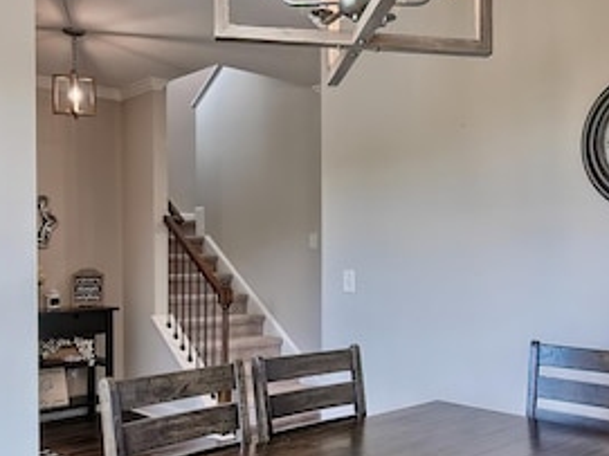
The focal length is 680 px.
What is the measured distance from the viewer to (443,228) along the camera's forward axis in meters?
3.32

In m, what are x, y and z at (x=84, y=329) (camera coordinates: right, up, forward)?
(-1.72, -0.79, 5.38)

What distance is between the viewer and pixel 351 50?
162 cm

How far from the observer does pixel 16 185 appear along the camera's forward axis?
2.74 metres

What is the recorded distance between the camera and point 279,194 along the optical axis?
6.12 meters

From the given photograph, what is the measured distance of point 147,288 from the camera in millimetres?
5617

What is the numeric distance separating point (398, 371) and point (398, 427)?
1.44m

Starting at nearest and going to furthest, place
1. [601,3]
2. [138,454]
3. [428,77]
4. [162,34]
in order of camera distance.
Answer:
1. [138,454]
2. [601,3]
3. [428,77]
4. [162,34]

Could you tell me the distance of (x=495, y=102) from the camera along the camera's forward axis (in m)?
3.14

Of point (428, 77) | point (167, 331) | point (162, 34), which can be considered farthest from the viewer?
point (167, 331)

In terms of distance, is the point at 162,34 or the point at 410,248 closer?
the point at 410,248

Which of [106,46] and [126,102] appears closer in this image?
[106,46]

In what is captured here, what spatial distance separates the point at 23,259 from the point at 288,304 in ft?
11.2

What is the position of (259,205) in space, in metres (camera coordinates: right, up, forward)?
(-0.41, 0.21, 6.37)

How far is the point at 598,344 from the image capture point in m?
2.73

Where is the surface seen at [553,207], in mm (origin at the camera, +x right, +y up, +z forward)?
(1087, 88, 2900)

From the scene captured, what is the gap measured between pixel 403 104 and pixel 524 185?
33.8 inches

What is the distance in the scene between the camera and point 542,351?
229 cm

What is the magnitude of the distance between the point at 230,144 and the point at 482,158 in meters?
4.01

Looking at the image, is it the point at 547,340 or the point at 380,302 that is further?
the point at 380,302

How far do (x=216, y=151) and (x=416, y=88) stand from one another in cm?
384

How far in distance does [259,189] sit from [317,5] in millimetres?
4780

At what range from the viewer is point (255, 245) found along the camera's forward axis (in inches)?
252
